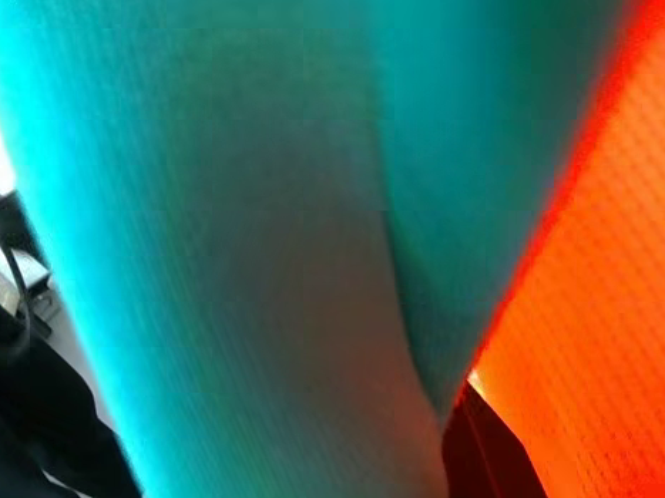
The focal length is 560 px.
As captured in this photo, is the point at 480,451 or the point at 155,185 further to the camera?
the point at 480,451

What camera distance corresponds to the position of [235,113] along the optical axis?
0.163 ft

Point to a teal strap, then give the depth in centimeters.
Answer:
(245, 222), 5.1 centimeters

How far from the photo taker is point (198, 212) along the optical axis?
49 millimetres

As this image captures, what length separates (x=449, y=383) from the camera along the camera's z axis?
2.51 inches

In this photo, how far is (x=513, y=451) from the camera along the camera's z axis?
0.231 feet

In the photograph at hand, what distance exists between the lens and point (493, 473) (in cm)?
6.6

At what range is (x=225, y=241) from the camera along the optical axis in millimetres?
50

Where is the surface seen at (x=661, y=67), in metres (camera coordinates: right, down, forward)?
(0.038, -0.021, 0.068)

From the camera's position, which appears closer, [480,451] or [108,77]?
[108,77]

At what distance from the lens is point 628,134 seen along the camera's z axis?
72 mm

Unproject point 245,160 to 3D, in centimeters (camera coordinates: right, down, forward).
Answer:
(-0.8, -0.8, 5.0)

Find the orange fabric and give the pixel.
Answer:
(645, 295)

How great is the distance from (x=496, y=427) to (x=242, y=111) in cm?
5.1

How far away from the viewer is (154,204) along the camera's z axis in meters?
0.048
